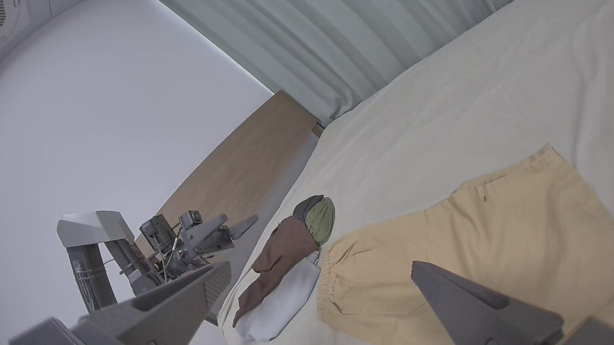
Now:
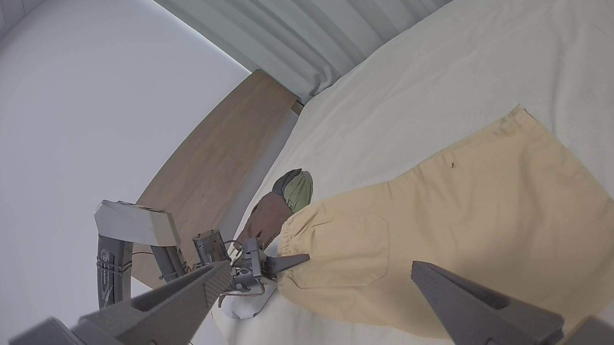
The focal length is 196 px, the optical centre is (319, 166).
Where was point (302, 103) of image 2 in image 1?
[322, 126]
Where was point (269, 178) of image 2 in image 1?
[288, 201]
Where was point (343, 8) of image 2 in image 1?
[366, 34]
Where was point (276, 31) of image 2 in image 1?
[299, 55]
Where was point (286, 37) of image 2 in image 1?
[309, 60]
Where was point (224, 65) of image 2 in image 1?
[247, 85]
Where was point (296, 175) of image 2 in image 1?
[318, 201]
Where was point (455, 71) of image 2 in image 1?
[479, 106]
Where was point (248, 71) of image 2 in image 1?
[271, 92]
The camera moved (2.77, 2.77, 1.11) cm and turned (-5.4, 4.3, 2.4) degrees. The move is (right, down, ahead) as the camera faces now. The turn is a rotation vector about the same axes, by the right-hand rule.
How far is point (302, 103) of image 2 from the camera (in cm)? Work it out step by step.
Match in image 1: (322, 126)
Lens distortion: small
Corrected for the turn = (322, 126) rotated by (5.4, -4.3, -2.4) degrees = (305, 106)
Shift in x = 305 - 302 = 3 px, too small to triangulate
Estimated depth ≈ 148.1 cm
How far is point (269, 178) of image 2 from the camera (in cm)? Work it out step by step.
Match in image 1: (288, 201)
Lens distortion: small
Corrected for the turn = (288, 201) rotated by (5.4, -4.3, -2.4) degrees = (274, 184)
Shift in y = 184 - 178 = 6 px, too small to triangulate
Estimated depth ≈ 97.8 cm
